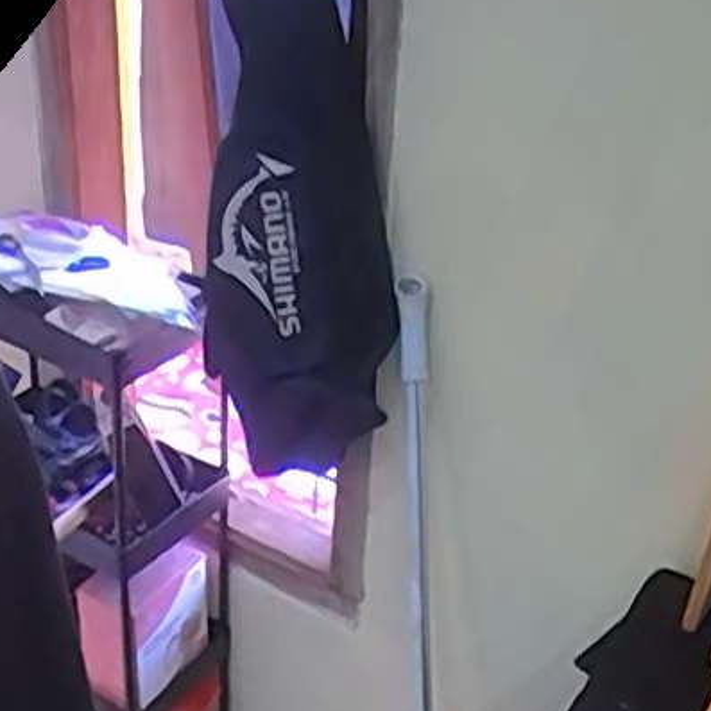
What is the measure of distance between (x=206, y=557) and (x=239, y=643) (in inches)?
7.16

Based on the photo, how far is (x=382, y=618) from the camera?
123.7cm

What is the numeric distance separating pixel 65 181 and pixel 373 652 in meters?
0.680

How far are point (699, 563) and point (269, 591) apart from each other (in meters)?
0.577

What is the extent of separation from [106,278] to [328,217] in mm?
320

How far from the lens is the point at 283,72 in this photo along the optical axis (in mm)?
981

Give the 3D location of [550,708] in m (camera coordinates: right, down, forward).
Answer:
(0.206, 0.372, 1.156)

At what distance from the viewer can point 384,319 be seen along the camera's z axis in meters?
1.035

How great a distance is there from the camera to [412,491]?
3.586 ft

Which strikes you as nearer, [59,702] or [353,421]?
[59,702]

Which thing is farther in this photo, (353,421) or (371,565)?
(371,565)

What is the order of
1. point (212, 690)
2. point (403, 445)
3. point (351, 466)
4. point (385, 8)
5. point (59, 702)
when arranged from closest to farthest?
point (59, 702)
point (385, 8)
point (403, 445)
point (351, 466)
point (212, 690)

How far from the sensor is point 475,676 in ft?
4.007

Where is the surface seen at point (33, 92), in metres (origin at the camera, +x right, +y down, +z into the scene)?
(-0.375, -0.306, 1.260)

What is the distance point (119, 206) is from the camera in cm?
136.8

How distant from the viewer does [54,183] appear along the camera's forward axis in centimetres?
130.9

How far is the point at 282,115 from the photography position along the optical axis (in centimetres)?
99.0

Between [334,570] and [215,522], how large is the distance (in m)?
0.172

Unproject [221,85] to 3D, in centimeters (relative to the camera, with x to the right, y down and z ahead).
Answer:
(-16.2, -32.5, 130.0)

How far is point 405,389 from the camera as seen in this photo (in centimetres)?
106.0

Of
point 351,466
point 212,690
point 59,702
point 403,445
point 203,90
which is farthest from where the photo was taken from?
point 212,690

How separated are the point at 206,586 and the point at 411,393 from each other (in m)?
0.479

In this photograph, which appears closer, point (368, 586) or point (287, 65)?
point (287, 65)
